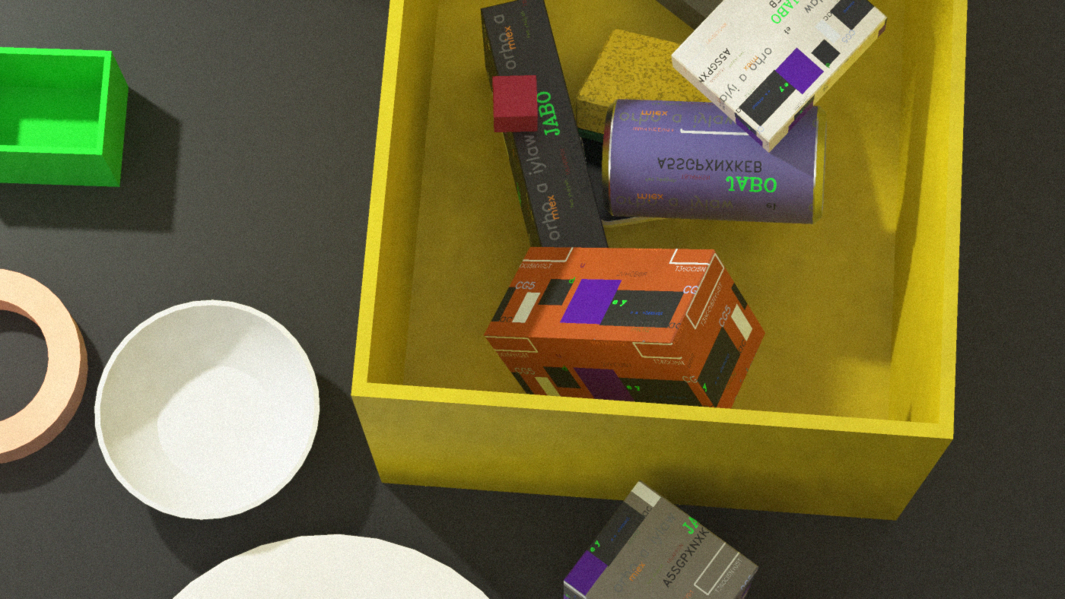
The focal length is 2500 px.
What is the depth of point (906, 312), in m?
1.409
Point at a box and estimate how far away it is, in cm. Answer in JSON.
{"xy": [556, 141], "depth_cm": 141.1}
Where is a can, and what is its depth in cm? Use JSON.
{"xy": [709, 165], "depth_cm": 137.2}
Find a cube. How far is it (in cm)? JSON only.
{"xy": [515, 103], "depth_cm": 139.1}
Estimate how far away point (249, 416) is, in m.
1.465
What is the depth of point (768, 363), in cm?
147.1
